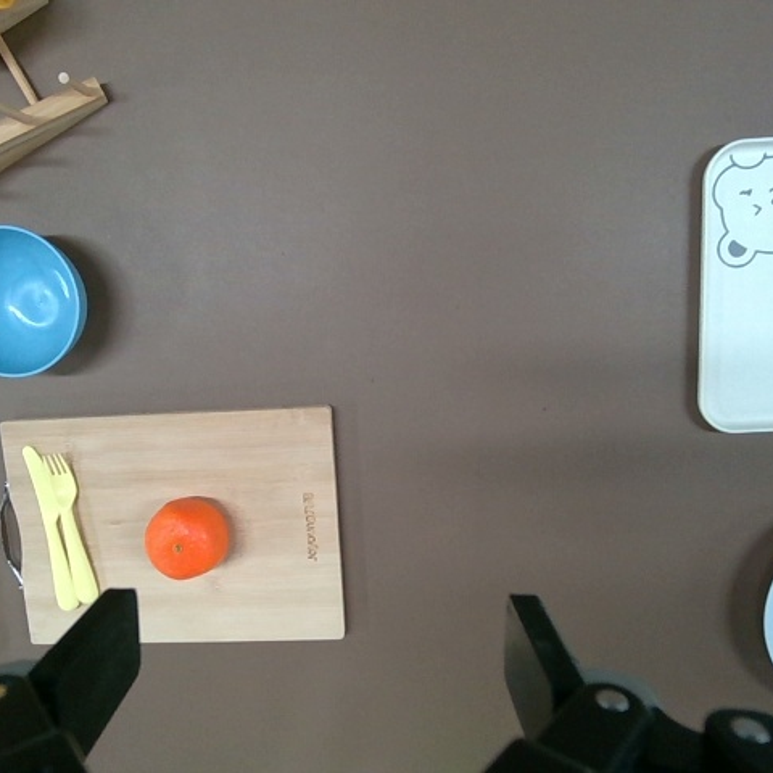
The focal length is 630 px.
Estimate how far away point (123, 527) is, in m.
0.622
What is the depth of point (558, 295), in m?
0.583
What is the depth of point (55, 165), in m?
0.586
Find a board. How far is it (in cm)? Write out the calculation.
Location: (321, 630)
Opposite edges: (18, 537), (338, 523)
Size in the image = √((338 - 18)² + (537 - 523)²) = 320 px
Real size ≈ 32.7 cm
Depth = focal length × real size / size in the image = 630 × 32.7 / 320 = 64.4 cm
